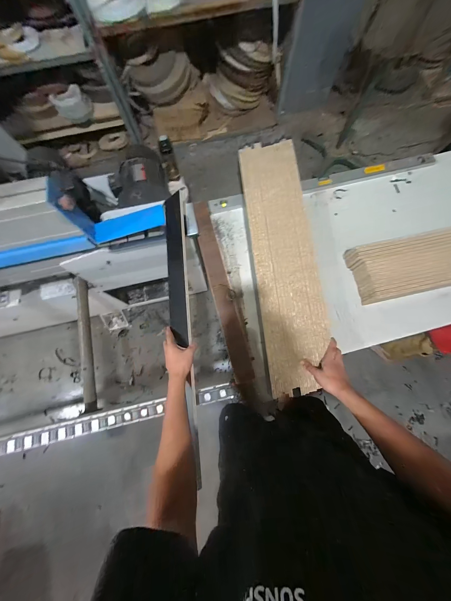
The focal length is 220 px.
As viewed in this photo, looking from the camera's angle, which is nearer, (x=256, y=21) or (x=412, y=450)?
(x=412, y=450)

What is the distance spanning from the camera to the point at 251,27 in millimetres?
1465

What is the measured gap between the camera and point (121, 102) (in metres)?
1.589

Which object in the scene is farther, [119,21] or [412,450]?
[119,21]

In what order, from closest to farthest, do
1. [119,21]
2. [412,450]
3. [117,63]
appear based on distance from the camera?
[412,450] → [119,21] → [117,63]

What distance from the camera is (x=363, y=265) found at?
787 mm

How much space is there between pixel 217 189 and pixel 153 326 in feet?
4.389

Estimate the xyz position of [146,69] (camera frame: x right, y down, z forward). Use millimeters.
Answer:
(-553, -1618, 1529)

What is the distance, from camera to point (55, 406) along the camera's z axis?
4.887ft

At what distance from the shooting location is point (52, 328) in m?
1.552

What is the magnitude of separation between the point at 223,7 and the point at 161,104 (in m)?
0.686

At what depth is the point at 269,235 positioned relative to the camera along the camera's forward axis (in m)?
0.780

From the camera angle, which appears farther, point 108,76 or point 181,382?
point 108,76

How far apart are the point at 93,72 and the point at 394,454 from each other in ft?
7.823

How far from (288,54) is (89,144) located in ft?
5.643

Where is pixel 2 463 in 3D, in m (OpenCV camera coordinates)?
(-1.405, 1.024, 1.372)

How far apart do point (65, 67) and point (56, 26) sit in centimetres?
18.7

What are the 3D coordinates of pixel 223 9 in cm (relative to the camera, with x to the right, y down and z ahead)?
(-1.4, -173.5, 130.0)

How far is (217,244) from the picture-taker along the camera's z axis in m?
0.865

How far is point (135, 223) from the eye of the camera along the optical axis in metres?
0.793

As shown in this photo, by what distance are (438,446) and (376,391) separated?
0.444 m

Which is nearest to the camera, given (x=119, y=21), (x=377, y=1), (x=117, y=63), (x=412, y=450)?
(x=412, y=450)

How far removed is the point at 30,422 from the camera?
56.12 inches
